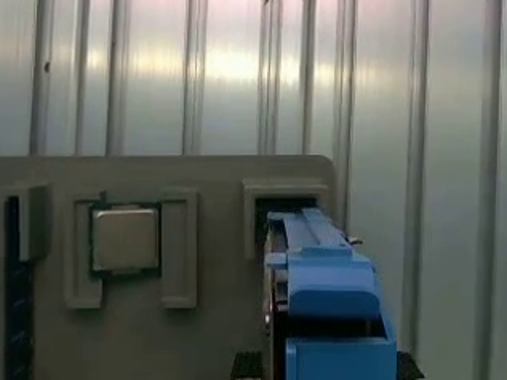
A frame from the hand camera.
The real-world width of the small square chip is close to 32 millimeters.
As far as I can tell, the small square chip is 314 millimeters from the camera.
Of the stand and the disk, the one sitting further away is the stand.
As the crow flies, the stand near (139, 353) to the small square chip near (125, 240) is 60 millimeters.
